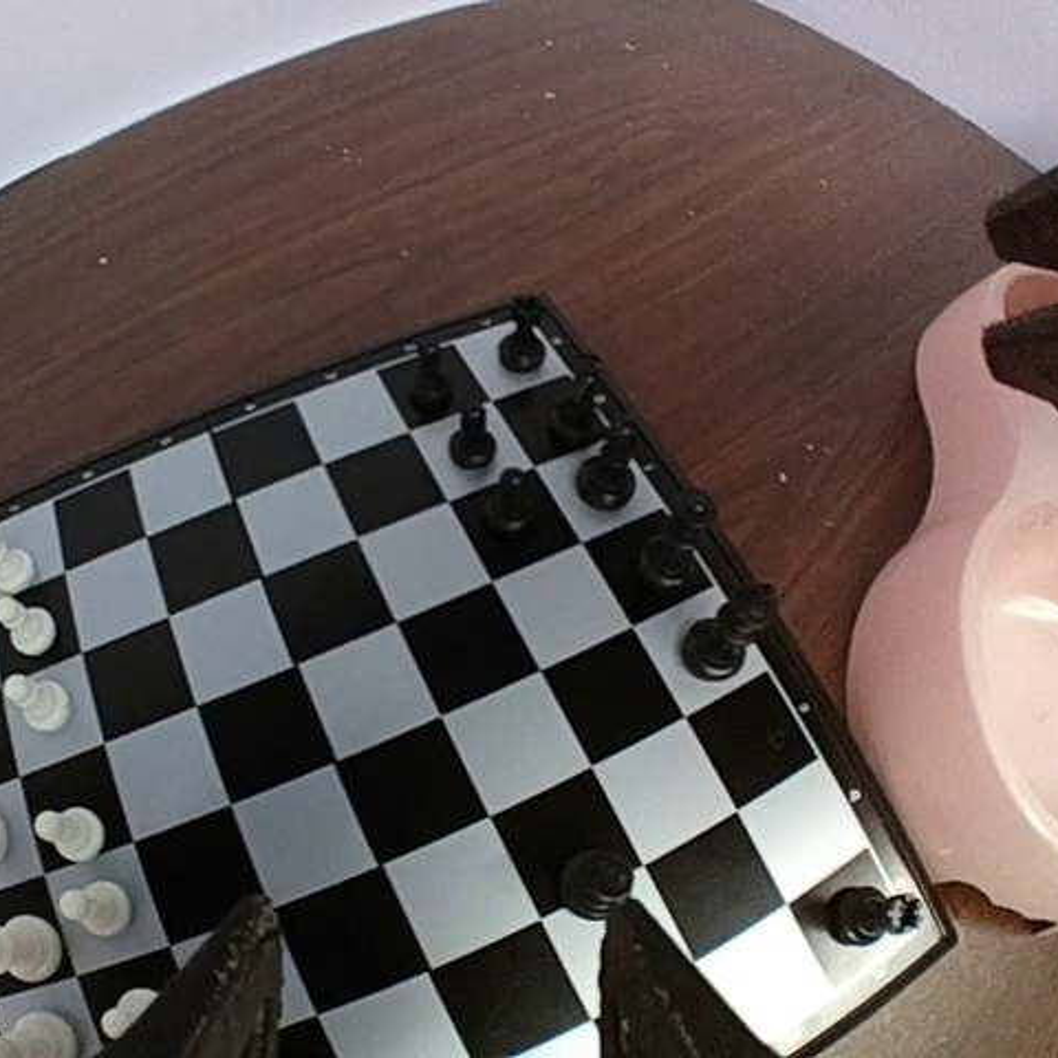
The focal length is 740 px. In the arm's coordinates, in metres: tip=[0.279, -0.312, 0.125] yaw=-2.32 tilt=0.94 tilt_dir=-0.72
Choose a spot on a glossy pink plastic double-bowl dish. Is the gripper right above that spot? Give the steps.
Glossy pink plastic double-bowl dish: at (1015, 571)
Spot straight below the gripper: (454, 935)
Error right in the picture ≈ 0.207 m
Error up in the picture ≈ 0.102 m
Picture right, in the arm's axes = (cos(yaw), sin(yaw)) = (cos(-2.32), sin(-2.32)) = (-0.681, -0.732)
Picture up, in the arm's axes = (-sin(yaw), cos(yaw)) = (0.732, -0.681)
Move = error right × picture right + error up × picture up = 0.207 × (-0.681, -0.732) + 0.102 × (0.732, -0.681) = (-0.066, -0.221) m
Goal = tip + move = (0.279, -0.312) + (-0.066, -0.221) = (0.213, -0.533) m
Length of the move = √((-0.066)² + (-0.221)²) = 0.231 m
Lined up (within 0.02 m)? 0.231 ≥ 0.02, so no
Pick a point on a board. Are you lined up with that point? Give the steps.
Board: at (362, 706)
Spot straight below the gripper: (454, 935)
Error right in the picture ≈ -0.026 m
Error up in the picture ≈ 0.065 m
Picture right, in the arm's axes = (cos(yaw), sin(yaw)) = (cos(-2.32), sin(-2.32)) = (-0.681, -0.732)
Picture up, in the arm's axes = (-sin(yaw), cos(yaw)) = (0.732, -0.681)
Move = error right × picture right + error up × picture up = -0.026 × (-0.681, -0.732) + 0.065 × (0.732, -0.681) = (0.065, -0.025) m
Goal = tip + move = (0.279, -0.312) + (0.065, -0.025) = (0.344, -0.337) m
Length of the move = √(0.065² + (-0.025)²) = 0.070 m
Lined up (within 0.02 m)? 0.070 ≥ 0.02, so no
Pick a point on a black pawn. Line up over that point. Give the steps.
Black pawn: at (470, 441)
Spot straight below the gripper: (454, 935)
Error right in the picture ≈ 0.005 m
Error up in the picture ≈ 0.151 m
Picture right, in the arm's axes = (cos(yaw), sin(yaw)) = (cos(-2.32), sin(-2.32)) = (-0.681, -0.732)
Picture up, in the arm's axes = (-sin(yaw), cos(yaw)) = (0.732, -0.681)
Move = error right × picture right + error up × picture up = 0.005 × (-0.681, -0.732) + 0.151 × (0.732, -0.681) = (0.107, -0.106) m
Goal = tip + move = (0.279, -0.312) + (0.107, -0.106) = (0.386, -0.418) m
Length of the move = √(0.107² + (-0.106)²) = 0.151 m
Lined up before the move (within 0.02 m)? 0.151 ≥ 0.02, so no
